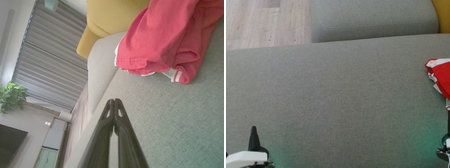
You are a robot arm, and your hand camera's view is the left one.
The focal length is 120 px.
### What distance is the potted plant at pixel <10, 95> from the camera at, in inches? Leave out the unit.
115.4

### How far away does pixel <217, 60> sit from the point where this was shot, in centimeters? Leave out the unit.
13.5

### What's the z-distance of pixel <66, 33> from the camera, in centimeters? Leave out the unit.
338.2

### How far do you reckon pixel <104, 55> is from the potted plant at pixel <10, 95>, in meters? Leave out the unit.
3.382

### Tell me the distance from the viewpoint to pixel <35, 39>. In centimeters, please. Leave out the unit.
324.1

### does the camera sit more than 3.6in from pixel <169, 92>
Yes

